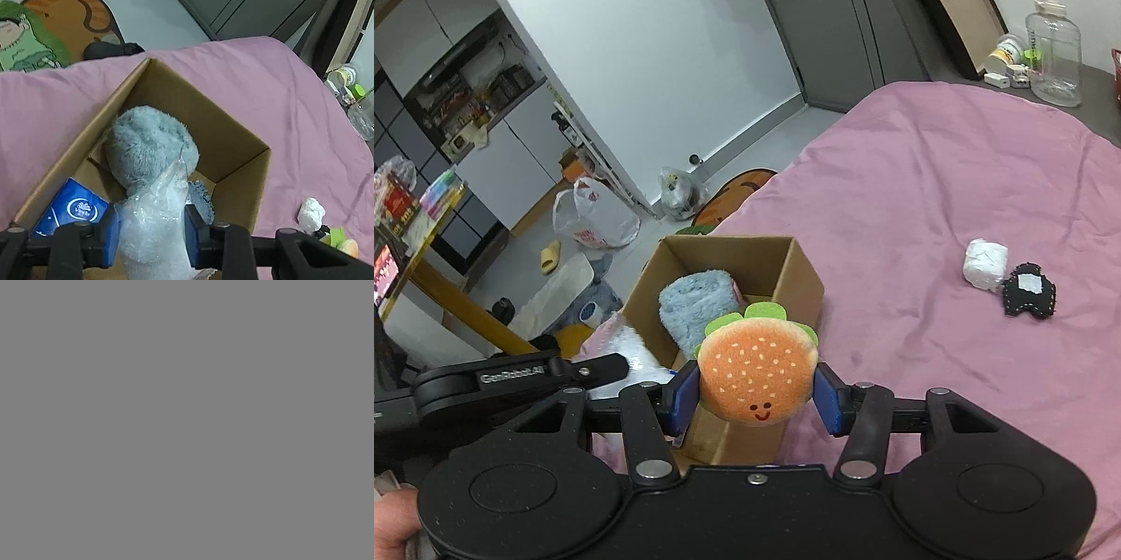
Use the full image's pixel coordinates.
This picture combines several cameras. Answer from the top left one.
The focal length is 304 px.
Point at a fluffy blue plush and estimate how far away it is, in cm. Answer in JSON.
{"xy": [148, 148], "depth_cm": 24.6}
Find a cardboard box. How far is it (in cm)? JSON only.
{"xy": [241, 168], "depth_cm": 31.5}
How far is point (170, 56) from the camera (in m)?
0.441
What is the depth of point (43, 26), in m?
0.973
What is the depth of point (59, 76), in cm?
32.6
